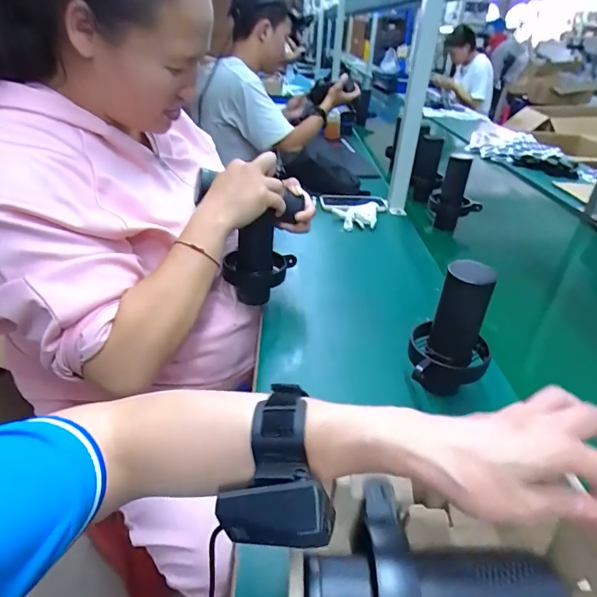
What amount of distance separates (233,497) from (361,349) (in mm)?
930

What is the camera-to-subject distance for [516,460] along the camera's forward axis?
236mm

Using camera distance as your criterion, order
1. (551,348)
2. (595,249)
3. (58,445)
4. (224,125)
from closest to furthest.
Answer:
(58,445) < (595,249) < (551,348) < (224,125)

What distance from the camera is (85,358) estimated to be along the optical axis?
460mm

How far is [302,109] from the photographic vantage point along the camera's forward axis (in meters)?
1.582

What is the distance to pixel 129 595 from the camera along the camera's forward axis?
0.952 metres

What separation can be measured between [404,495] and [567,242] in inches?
45.95

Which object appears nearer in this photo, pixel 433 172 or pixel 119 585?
pixel 119 585

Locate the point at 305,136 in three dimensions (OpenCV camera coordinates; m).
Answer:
(0.024, -0.563, 1.448)

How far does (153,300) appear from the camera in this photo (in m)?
0.495

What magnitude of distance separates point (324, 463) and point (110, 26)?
46.6cm

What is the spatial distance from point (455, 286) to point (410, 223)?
627 mm

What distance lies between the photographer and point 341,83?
1.481 m

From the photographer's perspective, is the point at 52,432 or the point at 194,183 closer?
the point at 52,432

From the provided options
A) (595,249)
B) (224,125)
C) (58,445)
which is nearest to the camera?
(58,445)

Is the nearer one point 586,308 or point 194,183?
point 194,183

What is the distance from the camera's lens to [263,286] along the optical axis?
62.0 centimetres

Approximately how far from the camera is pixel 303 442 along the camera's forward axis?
25.8cm

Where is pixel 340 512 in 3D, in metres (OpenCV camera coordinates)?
(0.035, 0.177, 0.344)

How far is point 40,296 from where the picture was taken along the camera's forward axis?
1.434ft

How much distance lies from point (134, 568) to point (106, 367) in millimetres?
756

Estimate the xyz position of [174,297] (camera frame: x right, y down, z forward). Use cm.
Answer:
(-15.1, -0.1, 50.4)

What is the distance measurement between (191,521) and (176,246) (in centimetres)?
35.6
